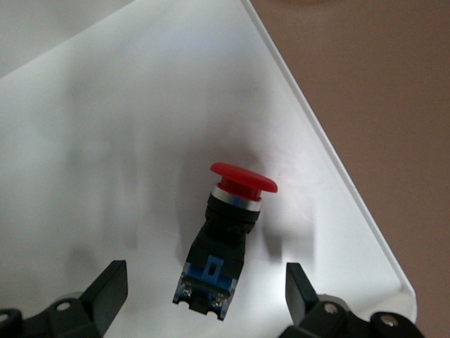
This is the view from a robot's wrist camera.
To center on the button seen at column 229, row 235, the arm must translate right.
